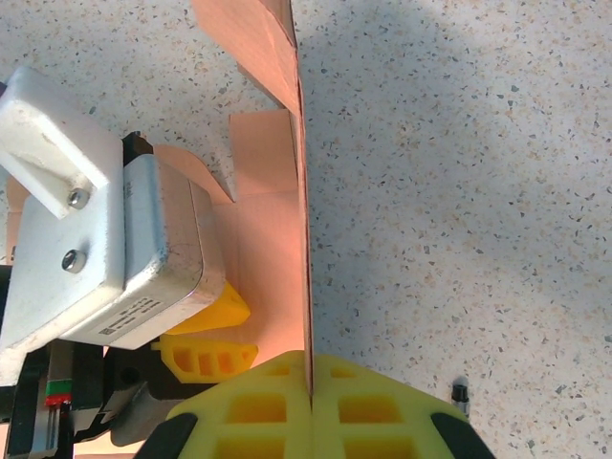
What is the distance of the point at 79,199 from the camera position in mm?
94

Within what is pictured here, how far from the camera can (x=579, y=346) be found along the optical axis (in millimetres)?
194

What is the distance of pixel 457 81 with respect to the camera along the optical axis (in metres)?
0.22

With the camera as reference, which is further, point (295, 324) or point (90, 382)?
point (295, 324)

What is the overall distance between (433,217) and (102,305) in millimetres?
172

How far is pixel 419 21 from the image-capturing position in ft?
0.73

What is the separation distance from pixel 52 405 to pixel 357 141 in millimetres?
184

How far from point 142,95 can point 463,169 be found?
200mm

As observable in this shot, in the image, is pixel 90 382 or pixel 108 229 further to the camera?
pixel 90 382

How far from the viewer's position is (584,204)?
0.20 m

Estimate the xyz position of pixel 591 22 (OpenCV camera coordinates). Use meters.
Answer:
(0.163, -0.121, 0.213)

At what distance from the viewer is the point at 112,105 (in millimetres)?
236

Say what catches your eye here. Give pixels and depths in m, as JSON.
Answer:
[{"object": "paper box", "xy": [268, 249], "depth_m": 0.213}]

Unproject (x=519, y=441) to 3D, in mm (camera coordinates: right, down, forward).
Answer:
(110, 108, 192)

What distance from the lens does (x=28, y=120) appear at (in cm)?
8.9

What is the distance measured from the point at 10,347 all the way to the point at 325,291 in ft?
0.47

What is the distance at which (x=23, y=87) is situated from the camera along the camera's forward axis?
90 millimetres

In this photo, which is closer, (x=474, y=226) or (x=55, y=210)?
(x=55, y=210)
